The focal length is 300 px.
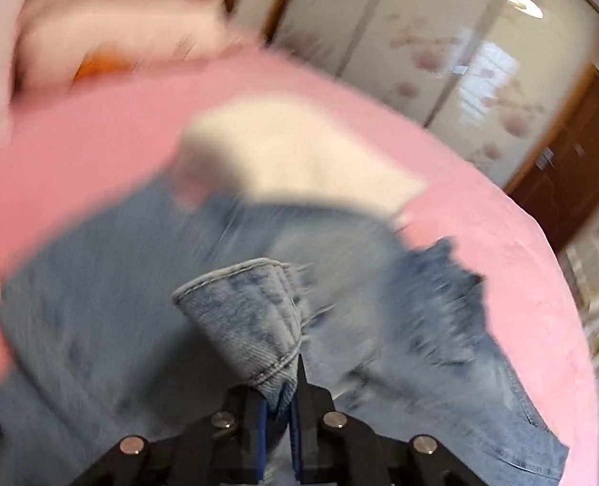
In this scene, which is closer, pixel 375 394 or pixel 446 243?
pixel 375 394

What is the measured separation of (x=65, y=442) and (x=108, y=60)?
701 millimetres

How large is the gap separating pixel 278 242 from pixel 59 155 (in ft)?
1.086

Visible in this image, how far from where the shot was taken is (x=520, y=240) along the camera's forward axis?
0.775 m

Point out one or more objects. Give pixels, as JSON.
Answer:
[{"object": "sleeve cuff", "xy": [246, 309]}]

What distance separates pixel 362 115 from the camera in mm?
945

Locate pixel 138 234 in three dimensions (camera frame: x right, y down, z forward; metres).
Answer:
(-0.144, -0.011, 0.239)

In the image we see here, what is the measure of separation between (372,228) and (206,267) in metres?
0.163

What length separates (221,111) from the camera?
1.102 ft

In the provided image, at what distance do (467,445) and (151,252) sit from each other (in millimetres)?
358

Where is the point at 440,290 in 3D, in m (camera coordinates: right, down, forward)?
(0.175, 0.054, 0.332)

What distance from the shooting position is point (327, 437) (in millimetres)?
69

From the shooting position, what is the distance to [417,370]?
0.253 metres

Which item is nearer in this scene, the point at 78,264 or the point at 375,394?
the point at 78,264

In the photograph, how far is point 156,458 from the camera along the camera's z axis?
0.178ft

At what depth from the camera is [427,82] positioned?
5.460 feet

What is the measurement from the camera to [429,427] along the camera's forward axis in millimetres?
213

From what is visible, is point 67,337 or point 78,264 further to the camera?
point 78,264
